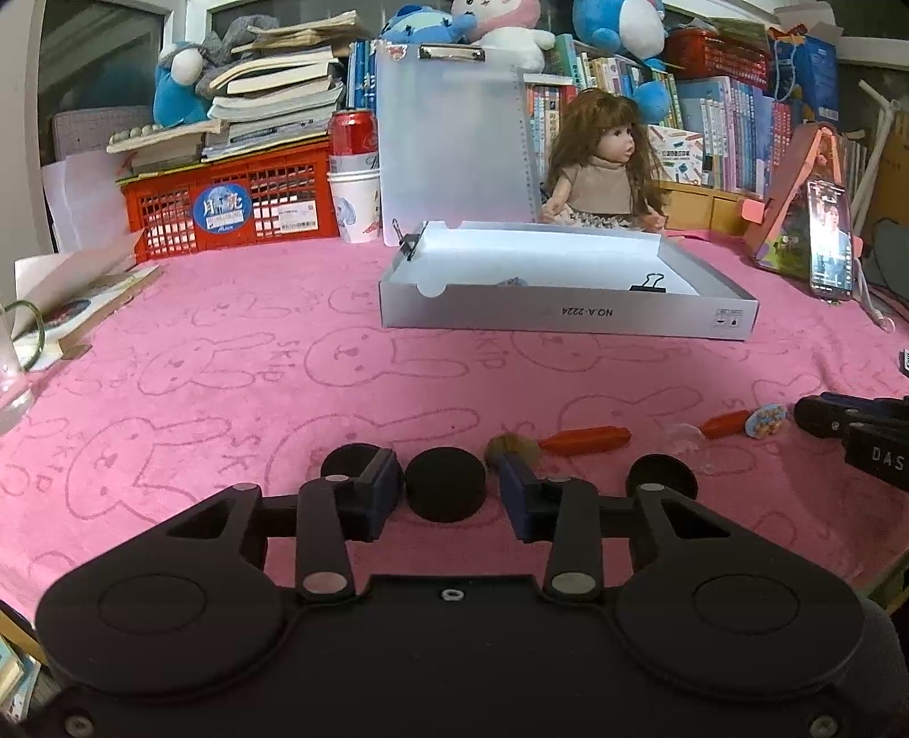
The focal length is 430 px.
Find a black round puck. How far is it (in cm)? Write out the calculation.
Position in the image: (446, 490)
Endpoints: (406, 486), (486, 483)
Size in pixels = √((486 - 406)² + (486 - 483)²) = 80 px
Physical size ≈ 3.2 cm
Depth = focal length × physical size / size in pixels = 430 × 3.2 / 80 = 17.2 cm
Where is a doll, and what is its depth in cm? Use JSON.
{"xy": [603, 165], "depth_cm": 52.6}
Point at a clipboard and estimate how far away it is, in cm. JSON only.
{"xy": [454, 142], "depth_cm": 54.7}
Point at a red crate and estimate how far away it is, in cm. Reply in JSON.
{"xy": [226, 198], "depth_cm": 55.3}
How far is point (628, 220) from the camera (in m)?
0.56
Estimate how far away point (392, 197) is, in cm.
53.1
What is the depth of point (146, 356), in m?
0.28
